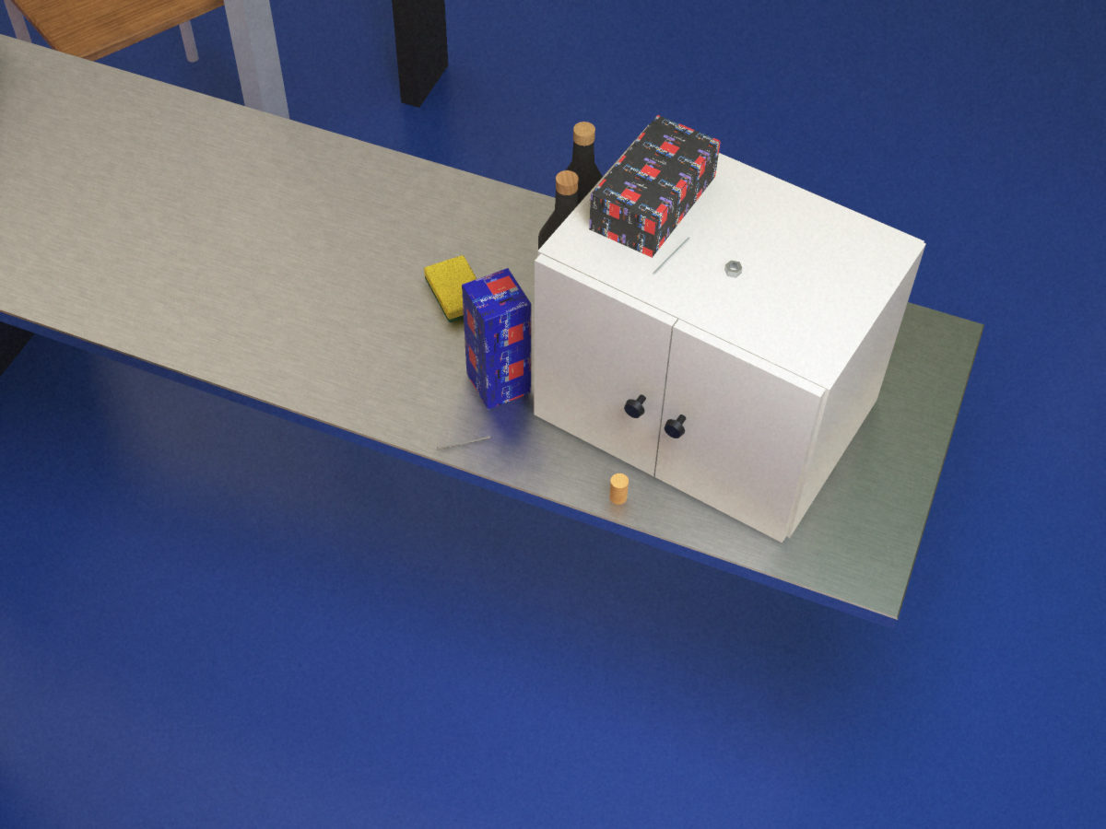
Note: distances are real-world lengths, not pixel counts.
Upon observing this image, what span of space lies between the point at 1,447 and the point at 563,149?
1.43 metres

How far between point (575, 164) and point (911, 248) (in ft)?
1.61

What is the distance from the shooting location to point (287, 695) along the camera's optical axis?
2.60m

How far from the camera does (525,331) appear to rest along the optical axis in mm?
2003

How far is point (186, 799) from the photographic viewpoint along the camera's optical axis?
97.71 inches

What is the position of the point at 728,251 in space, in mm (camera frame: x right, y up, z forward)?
(222, 207, 1847)

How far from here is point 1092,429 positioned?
2.98 metres

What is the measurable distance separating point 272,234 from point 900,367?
0.99 metres

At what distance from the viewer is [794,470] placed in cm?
184.0

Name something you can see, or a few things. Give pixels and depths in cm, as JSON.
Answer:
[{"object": "cylinder", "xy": [618, 488], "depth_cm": 197.6}, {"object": "sponge", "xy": [449, 285], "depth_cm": 221.2}]

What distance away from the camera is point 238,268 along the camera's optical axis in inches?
88.94

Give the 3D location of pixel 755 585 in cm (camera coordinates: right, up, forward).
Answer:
(38.0, -32.2, 274.7)

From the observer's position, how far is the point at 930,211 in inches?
131.61

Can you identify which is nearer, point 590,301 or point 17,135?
point 590,301

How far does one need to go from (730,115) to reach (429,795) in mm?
1834

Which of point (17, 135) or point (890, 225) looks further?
point (890, 225)

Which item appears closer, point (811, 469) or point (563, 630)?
point (811, 469)

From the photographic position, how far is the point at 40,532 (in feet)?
9.17
